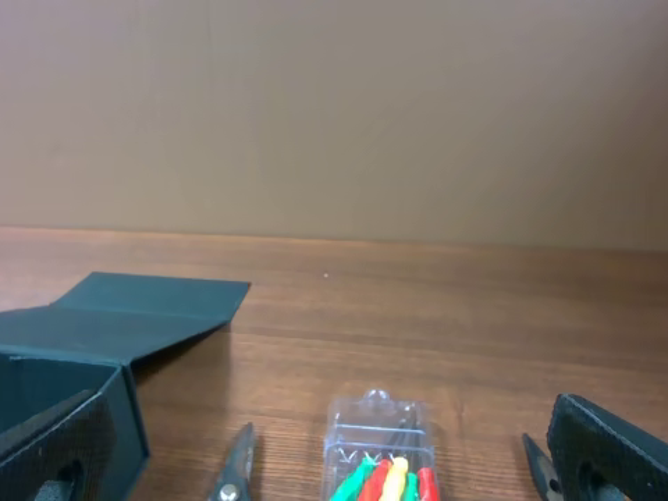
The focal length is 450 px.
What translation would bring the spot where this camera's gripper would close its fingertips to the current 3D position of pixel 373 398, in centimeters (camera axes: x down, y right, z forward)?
(8.0, 3.1, 25.5)

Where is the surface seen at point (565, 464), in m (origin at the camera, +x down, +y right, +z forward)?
(0.043, 0.046, 0.090)

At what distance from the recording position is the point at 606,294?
1.681ft

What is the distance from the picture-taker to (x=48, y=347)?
11.45 inches

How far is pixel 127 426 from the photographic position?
0.283m

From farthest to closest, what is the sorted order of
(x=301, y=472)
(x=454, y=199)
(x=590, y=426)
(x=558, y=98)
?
(x=454, y=199) → (x=558, y=98) → (x=301, y=472) → (x=590, y=426)

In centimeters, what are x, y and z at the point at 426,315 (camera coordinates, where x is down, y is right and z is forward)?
(6.8, 9.7, 47.3)

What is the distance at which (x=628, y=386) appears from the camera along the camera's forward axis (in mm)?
378

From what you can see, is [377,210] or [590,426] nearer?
[590,426]

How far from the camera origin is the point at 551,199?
599mm

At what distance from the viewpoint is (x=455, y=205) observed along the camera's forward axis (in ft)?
2.012

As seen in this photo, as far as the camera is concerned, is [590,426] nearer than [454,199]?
Yes

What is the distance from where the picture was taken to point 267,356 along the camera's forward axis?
41.2 centimetres

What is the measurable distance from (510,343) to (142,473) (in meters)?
0.330

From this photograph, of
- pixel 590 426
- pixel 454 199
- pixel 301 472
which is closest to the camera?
pixel 590 426

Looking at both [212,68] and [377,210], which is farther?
[377,210]

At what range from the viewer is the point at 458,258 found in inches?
23.46

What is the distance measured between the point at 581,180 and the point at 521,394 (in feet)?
1.128

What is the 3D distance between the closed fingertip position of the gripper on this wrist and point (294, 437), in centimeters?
25.5

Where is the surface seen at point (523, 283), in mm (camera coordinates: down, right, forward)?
(39, 225, 535)

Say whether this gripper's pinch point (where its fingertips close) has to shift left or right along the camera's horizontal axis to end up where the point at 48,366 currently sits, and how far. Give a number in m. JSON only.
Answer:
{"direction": "left", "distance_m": 0.179}

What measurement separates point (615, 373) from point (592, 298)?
5.24 inches

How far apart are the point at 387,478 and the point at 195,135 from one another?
490 millimetres

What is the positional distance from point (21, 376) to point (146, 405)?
9.5 centimetres

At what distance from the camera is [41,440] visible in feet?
0.237

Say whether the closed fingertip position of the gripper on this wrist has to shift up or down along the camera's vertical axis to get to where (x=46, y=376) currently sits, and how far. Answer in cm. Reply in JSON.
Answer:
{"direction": "down", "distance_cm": 4.6}

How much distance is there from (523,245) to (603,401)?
0.302 m
